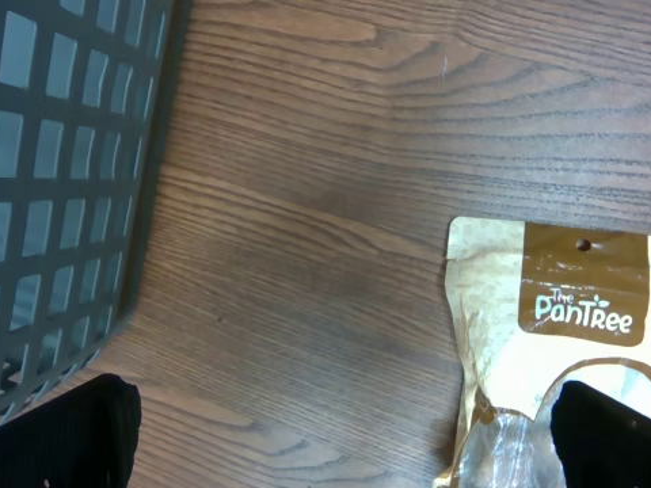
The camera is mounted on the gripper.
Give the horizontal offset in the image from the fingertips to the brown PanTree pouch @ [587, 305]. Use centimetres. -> right: 14.0cm
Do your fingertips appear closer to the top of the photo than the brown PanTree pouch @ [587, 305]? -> no
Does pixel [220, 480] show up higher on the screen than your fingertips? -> no
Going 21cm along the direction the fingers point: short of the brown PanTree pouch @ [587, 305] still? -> no
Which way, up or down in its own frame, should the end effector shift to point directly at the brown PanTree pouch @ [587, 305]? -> down
